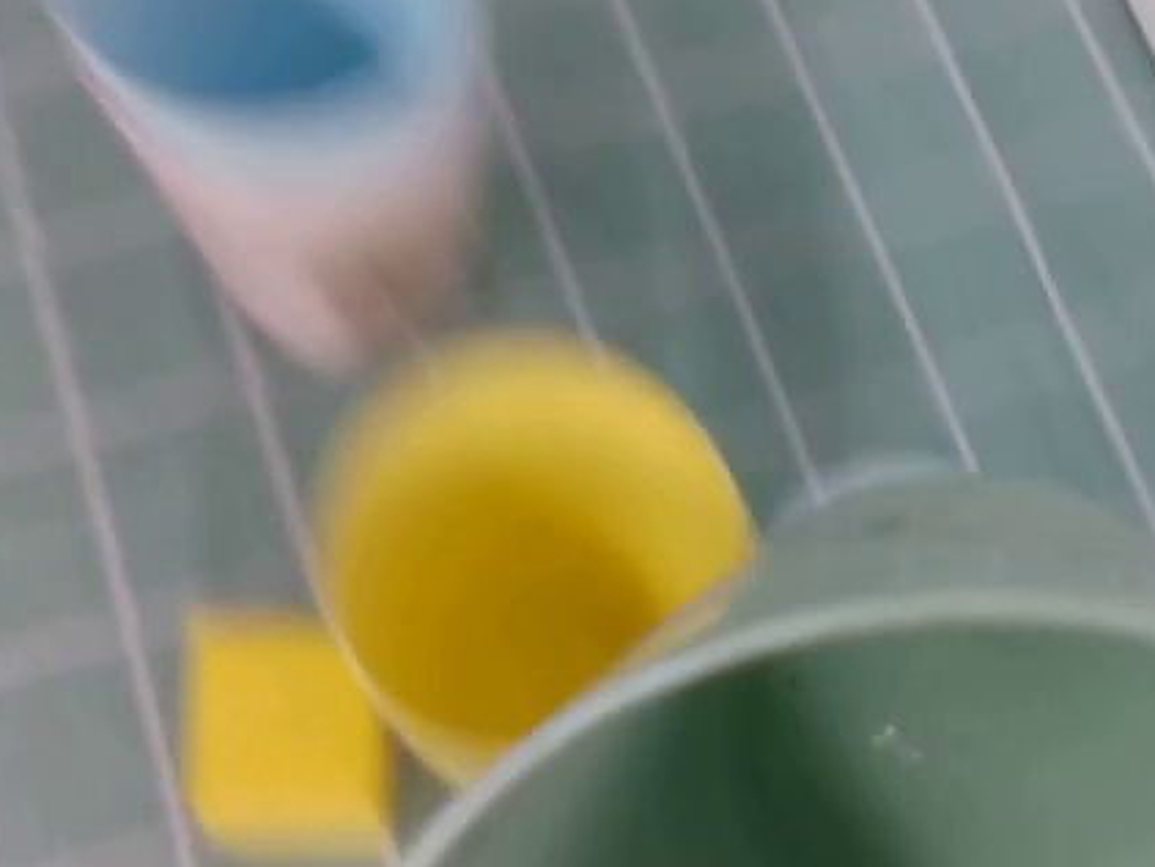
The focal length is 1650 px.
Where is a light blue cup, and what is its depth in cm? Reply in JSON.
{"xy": [272, 15], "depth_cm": 33.1}
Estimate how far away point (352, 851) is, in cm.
37.2
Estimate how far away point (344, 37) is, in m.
0.337
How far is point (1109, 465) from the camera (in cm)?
42.6
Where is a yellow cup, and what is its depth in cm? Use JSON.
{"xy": [528, 503], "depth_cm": 32.9}
